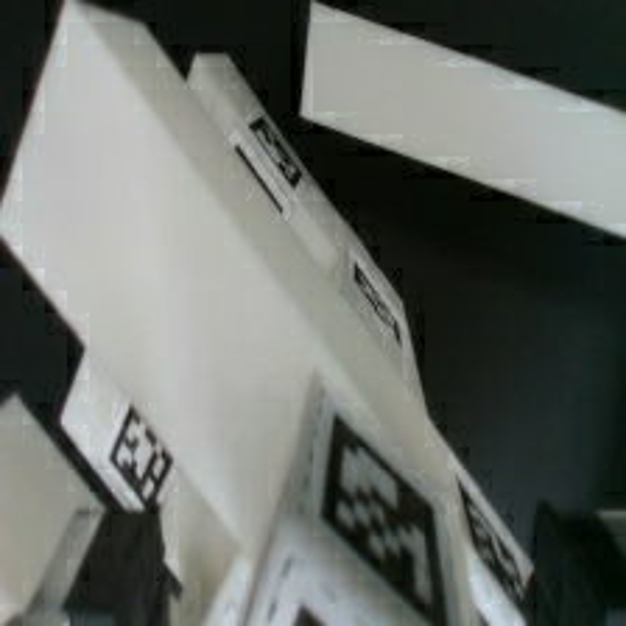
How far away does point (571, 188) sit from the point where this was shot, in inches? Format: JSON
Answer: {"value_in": 5.6}
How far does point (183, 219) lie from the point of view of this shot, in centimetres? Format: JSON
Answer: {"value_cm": 8.6}
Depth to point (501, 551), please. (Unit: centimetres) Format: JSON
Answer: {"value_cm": 9.6}
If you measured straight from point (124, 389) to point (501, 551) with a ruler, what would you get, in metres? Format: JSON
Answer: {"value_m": 0.083}
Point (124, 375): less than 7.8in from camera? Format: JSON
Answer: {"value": true}
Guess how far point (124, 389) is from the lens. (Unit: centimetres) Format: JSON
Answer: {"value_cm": 9.2}
